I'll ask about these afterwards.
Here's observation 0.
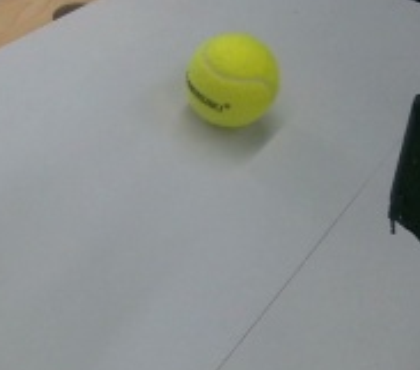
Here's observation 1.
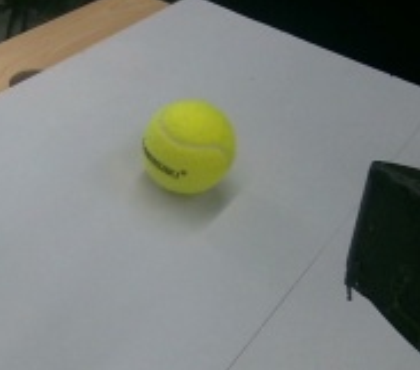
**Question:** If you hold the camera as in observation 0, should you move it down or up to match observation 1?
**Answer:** Up.

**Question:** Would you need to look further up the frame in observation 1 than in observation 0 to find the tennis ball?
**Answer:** No.

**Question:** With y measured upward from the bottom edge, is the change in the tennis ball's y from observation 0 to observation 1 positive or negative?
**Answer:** Negative.

